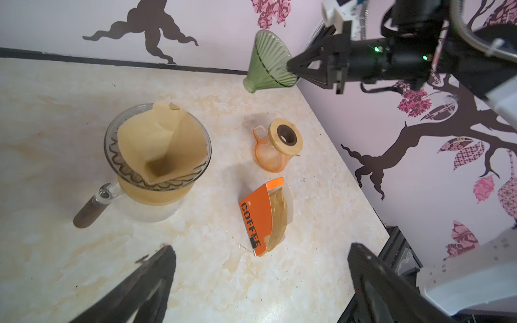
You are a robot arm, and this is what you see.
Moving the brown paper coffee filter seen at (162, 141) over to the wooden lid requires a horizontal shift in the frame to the right.
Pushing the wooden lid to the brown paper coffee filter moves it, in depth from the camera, closer
